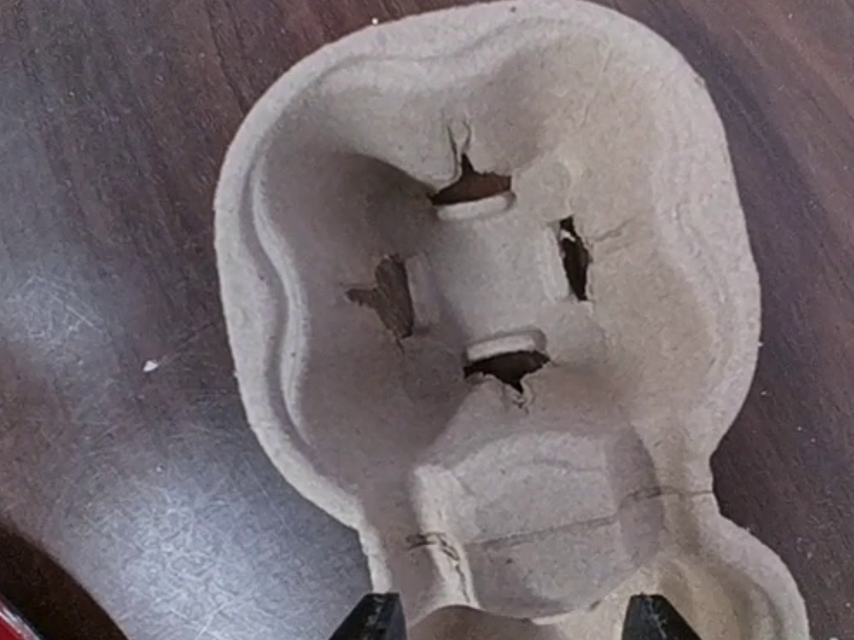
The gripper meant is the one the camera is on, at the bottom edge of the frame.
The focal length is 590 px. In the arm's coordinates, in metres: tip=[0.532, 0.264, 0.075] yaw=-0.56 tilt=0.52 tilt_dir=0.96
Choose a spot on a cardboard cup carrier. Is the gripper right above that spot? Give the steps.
Cardboard cup carrier: pixel (495, 303)
Spot straight below the gripper: (511, 601)
Offset right in the picture ≈ -0.002 m
Offset up in the picture ≈ 0.064 m
Picture right, in the arm's axes = (cos(yaw), sin(yaw)) = (cos(-0.56), sin(-0.56)) = (0.847, -0.531)
Picture up, in the arm's axes = (-sin(yaw), cos(yaw)) = (0.531, 0.847)
Move = offset right × picture right + offset up × picture up = -0.002 × (0.847, -0.531) + 0.064 × (0.531, 0.847) = (0.032, 0.055) m
New position = tip + move = (0.532, 0.264) + (0.032, 0.055) = (0.564, 0.319) m
Length of the move = √(0.032² + 0.055²) = 0.064 m
Lined up (within 0.02 m)? 0.064 ≥ 0.02, so no
